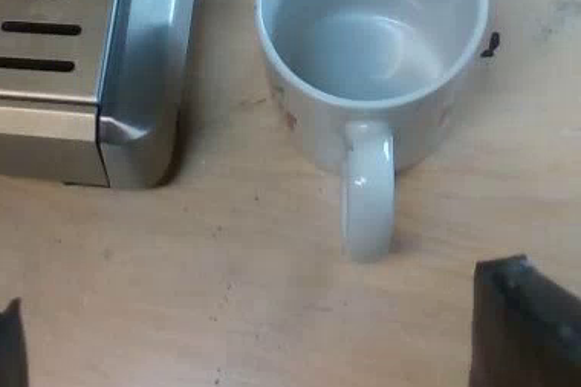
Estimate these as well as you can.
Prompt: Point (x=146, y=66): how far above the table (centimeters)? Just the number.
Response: 5.3

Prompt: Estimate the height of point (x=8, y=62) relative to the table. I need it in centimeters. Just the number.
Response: 5.3

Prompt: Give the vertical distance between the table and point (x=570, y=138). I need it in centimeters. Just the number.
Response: 0.0

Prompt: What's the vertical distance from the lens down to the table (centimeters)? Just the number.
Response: 39.8

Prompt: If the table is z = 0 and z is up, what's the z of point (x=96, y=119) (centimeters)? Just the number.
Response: 5.6

